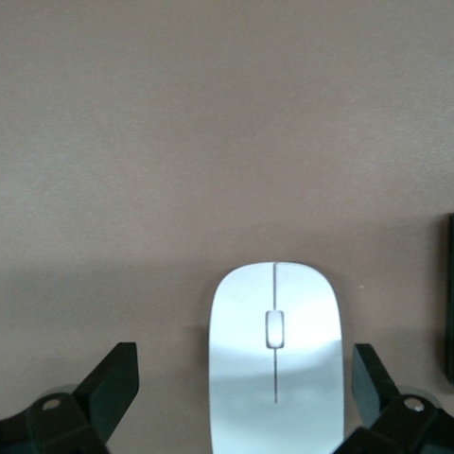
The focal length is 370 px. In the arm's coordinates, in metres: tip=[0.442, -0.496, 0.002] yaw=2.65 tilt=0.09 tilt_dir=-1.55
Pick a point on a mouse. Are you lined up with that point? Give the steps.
Mouse: at (275, 350)
Going straight down, the gripper lands at: (245, 369)
Error right in the image ≈ 0.014 m
Error up in the image ≈ 0.012 m
Image right, in the arm's axes = (cos(yaw), sin(yaw)) = (cos(2.65), sin(2.65)) = (-0.882, 0.472)
Image up, in the arm's axes = (-sin(yaw), cos(yaw)) = (-0.472, -0.882)
Move = error right × image right + error up × image up = 0.014 × (-0.882, 0.472) + 0.012 × (-0.472, -0.882) = (-0.018, -0.004) m
New position = tip + move = (0.442, -0.496) + (-0.018, -0.004) = (0.424, -0.500) m
Length of the move = √((-0.018)² + (-0.004)²) = 0.018 m
Lined up (within 0.02 m)? 0.018 < 0.02, so yes
